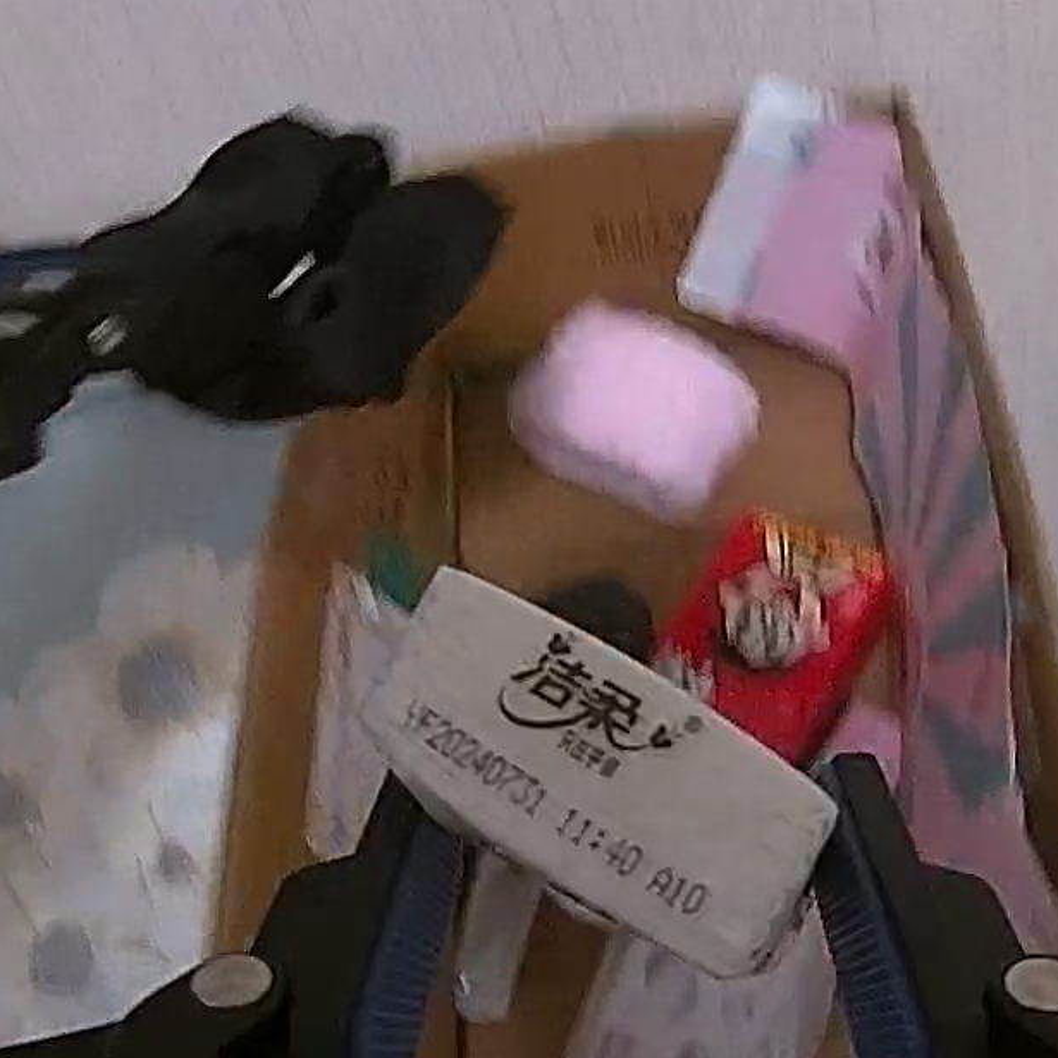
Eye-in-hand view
Using a heat-style depth colormap where near is light and far is dark, would the white tissue pack or the red packet at (787, 632) be the darker patch? Answer the white tissue pack or the red packet at (787, 632).

the red packet

If you extend the line from the red packet at (787, 632) through the white tissue pack beyond the white tissue pack, does it keep heading left or right horizontally?

left

If the red packet at (787, 632) were pushed sideways until it fit snugly against the white tissue pack, which way would it travel in the photo, left or right?

left

To make 'the red packet at (787, 632) is ___ the camera than the white tissue pack' true, which would you put in the blank, farther from or closer to?

farther from

